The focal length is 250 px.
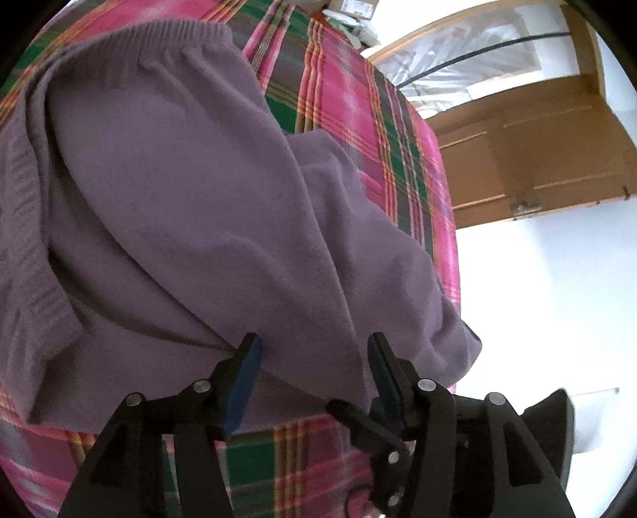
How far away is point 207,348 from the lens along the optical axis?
0.116m

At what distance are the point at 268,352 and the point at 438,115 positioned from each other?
6.945 ft

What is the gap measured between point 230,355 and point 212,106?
0.474 feet

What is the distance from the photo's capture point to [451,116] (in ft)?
4.532

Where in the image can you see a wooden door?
(537,151)

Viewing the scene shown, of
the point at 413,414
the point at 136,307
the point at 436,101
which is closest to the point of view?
the point at 413,414

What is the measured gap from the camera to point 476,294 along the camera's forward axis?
133.3 centimetres

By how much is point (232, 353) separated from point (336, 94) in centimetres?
30.6

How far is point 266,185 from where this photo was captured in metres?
0.126

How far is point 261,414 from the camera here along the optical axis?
13.4cm

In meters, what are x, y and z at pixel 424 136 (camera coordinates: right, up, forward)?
(0.236, 0.302, 0.445)

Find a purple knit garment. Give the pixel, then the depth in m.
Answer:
(179, 199), 0.106 m

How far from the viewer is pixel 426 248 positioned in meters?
0.342

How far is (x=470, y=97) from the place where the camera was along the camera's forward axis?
125.0 cm

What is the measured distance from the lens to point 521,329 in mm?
1051

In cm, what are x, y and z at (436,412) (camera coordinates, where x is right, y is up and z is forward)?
(3.7, -4.3, 6.1)

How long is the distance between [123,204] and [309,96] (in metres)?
0.220

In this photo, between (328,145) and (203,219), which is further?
(328,145)

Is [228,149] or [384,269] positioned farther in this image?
[384,269]
